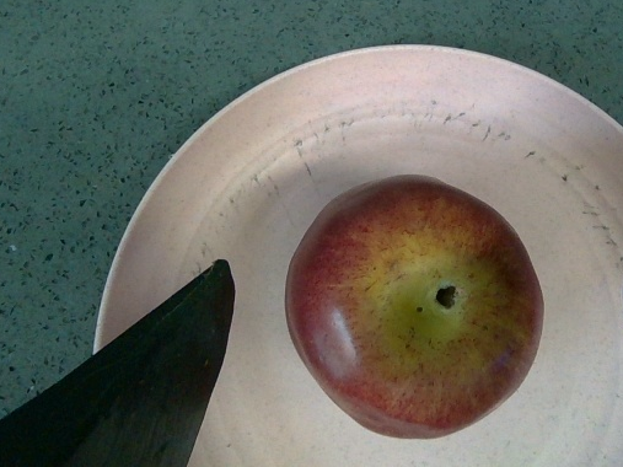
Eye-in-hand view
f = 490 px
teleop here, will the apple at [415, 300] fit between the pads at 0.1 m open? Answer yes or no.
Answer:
Yes
